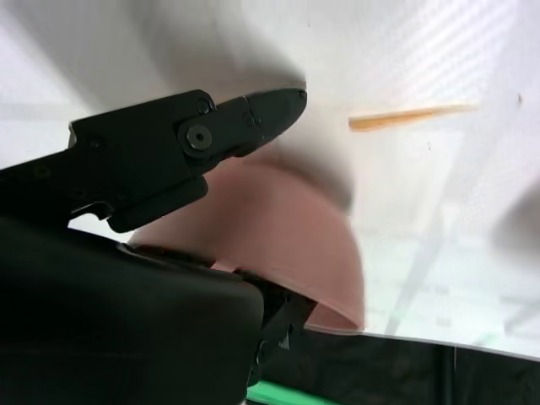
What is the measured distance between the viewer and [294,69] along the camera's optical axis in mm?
124

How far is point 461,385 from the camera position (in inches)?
23.64

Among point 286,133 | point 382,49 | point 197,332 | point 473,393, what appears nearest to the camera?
point 197,332

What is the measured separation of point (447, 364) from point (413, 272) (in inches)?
19.14

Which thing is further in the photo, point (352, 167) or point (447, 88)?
point (352, 167)

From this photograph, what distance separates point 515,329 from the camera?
31.8 cm

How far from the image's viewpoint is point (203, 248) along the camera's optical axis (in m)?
0.111

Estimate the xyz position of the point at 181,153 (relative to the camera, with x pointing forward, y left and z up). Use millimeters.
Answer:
(85, 23, 13)

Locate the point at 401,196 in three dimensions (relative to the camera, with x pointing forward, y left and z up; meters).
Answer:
(0.177, -0.069, 0.005)

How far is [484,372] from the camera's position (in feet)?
1.970

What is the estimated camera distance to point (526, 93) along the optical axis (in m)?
0.112

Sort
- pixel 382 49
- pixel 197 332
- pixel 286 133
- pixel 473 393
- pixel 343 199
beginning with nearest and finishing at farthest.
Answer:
pixel 197 332, pixel 382 49, pixel 286 133, pixel 343 199, pixel 473 393

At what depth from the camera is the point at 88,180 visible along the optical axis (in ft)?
0.230

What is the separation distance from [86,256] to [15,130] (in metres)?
0.199

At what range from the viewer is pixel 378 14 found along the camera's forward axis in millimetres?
101

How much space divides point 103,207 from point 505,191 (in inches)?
6.65

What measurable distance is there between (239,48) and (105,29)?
5.3 centimetres

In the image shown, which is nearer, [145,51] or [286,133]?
[145,51]

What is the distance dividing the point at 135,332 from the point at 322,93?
0.350 feet

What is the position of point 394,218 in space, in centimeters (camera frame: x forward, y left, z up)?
(19.6, -7.2, -0.8)

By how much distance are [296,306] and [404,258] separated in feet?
0.486

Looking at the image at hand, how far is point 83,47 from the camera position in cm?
13.6
